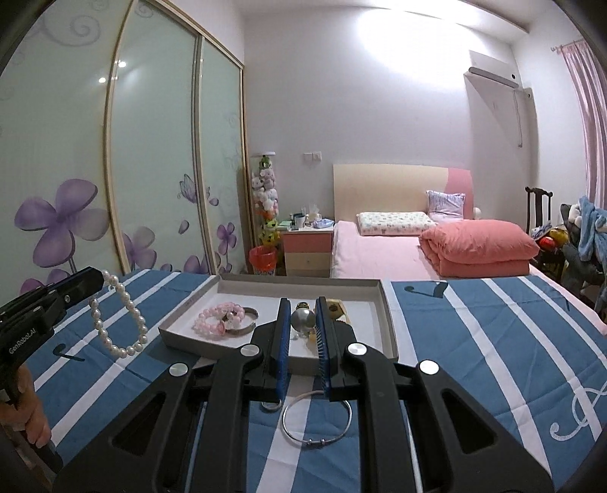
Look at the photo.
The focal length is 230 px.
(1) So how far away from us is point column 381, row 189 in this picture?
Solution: 2106 millimeters
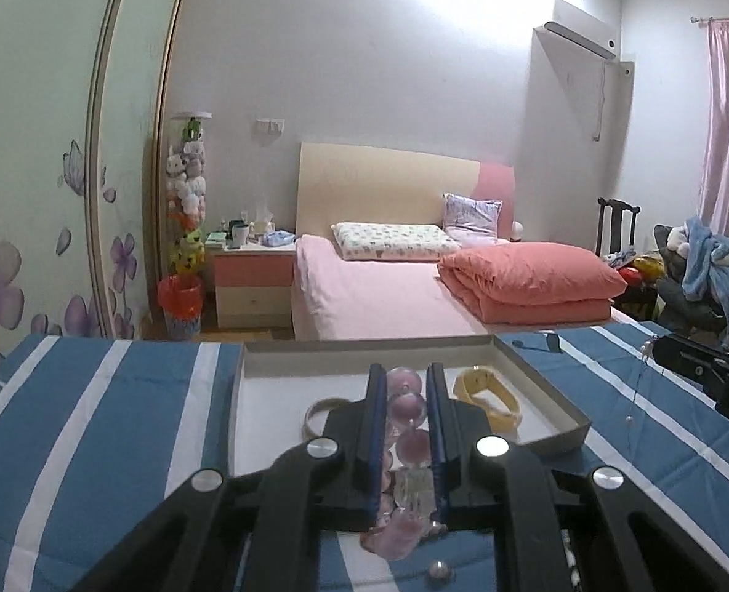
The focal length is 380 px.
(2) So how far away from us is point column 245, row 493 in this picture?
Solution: 72 millimeters
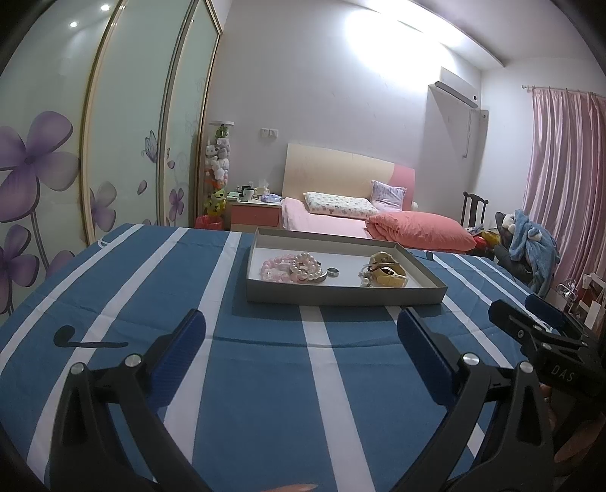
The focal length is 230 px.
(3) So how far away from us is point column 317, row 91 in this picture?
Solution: 2000 millimeters
